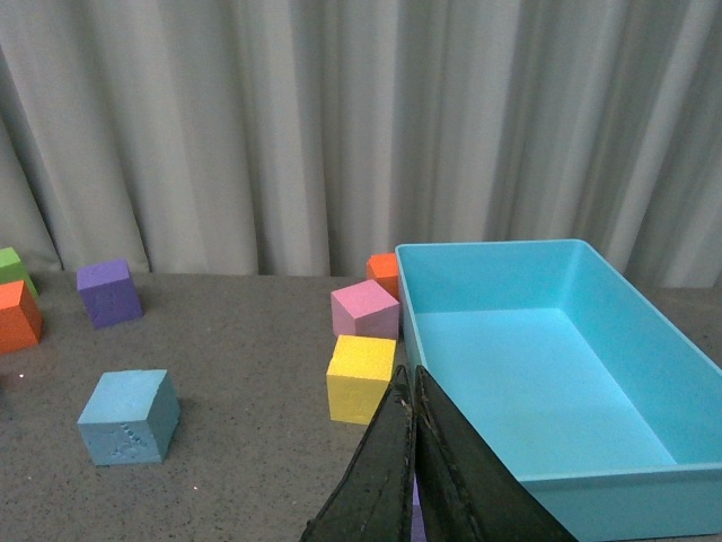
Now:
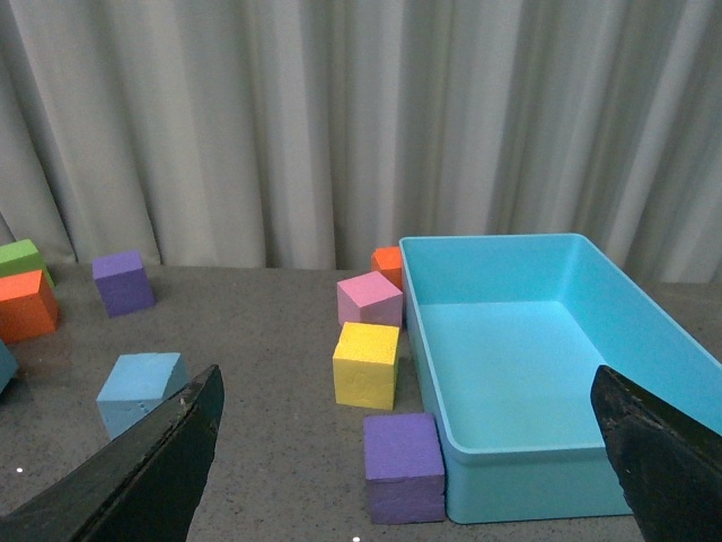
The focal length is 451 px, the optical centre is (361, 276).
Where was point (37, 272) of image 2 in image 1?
[19, 283]
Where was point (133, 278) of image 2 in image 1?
[119, 288]
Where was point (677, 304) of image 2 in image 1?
[680, 310]
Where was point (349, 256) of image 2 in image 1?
[344, 262]
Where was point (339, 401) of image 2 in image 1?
[333, 418]
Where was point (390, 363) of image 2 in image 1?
[387, 379]
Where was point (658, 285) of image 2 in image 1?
[660, 290]
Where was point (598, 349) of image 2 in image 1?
[600, 357]
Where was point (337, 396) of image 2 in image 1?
[332, 413]
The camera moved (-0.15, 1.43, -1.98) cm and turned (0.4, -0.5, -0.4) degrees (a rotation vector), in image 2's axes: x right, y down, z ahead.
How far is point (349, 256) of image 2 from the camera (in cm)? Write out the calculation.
In image 1: (344, 262)
Lens distortion: small
Without the rotation = (344, 262) rotated by (-0.4, 0.5, 0.4) degrees = (348, 265)
Parallax in y = 265 - 256 = 9 px, too small to triangulate
Depth by eye: about 74.6 cm
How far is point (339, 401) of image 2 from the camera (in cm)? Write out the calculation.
In image 1: (333, 418)
Lens distortion: small
Without the rotation = (333, 418) rotated by (-0.4, 0.5, 0.4) degrees = (336, 421)
Parallax in y = 421 - 401 = 20 px
Pixels from centre = 421 - 276 = 145 px
Depth = (focal length * move down - pixels from centre * move ahead) / parallax = (451 * 1.43 - 145 * (-1.98)) / 20 = (644.93 - (-287.1)) / 20 = 932.03 / 20 = 46.6 cm
